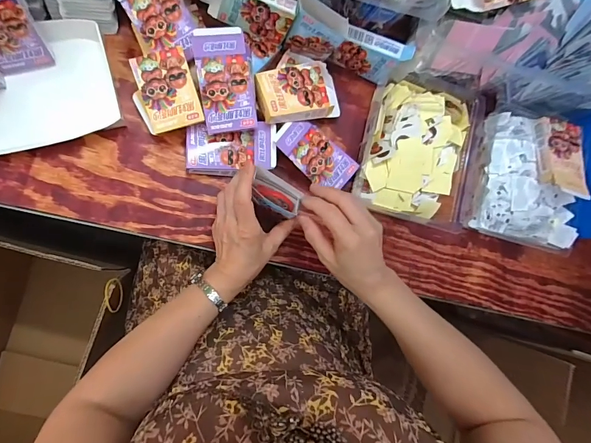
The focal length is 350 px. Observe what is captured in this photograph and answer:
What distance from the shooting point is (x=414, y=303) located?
420 millimetres

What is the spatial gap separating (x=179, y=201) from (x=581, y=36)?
0.605 m

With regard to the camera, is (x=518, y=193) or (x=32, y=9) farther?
(x=518, y=193)

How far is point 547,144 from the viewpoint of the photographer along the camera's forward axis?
1.851ft

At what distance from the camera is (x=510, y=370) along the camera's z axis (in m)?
0.671

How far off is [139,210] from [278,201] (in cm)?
19.3

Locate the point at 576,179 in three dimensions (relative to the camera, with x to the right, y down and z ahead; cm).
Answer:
(40.6, -6.2, 55.3)

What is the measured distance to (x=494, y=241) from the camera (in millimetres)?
602

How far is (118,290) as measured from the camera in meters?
0.448

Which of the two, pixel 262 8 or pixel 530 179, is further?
pixel 530 179

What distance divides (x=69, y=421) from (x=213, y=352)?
15.3 centimetres

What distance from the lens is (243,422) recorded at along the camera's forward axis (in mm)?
240

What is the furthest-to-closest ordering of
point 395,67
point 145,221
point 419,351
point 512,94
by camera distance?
point 512,94 → point 395,67 → point 145,221 → point 419,351

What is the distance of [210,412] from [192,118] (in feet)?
1.106

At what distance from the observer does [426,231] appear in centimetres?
58.6

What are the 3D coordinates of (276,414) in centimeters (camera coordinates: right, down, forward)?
(-1.5, 13.9, 25.3)

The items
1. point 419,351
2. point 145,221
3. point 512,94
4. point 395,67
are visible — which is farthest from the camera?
point 512,94

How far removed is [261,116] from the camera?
0.476 meters

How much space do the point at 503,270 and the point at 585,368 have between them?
18.86 inches

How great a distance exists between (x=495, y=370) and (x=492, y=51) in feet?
1.355

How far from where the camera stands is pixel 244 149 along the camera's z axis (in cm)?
47.7

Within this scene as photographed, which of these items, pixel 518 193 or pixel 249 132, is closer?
pixel 249 132

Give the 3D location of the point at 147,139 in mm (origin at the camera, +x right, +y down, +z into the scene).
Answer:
(-205, -114, 469)
